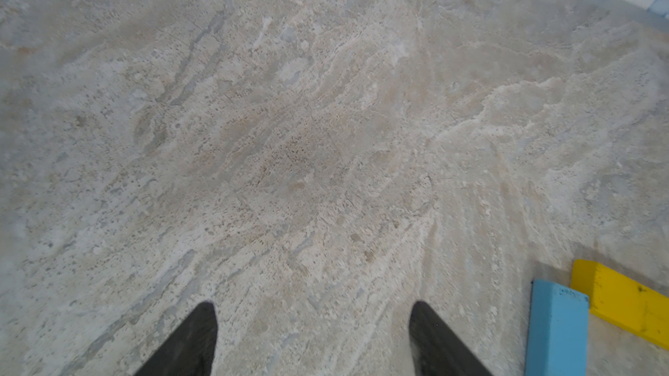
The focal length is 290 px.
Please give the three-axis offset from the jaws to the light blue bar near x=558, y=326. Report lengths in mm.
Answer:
right by 153, down by 87 and forward by 53
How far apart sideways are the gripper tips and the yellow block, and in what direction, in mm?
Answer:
right by 207
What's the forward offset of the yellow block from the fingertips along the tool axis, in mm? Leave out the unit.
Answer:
67
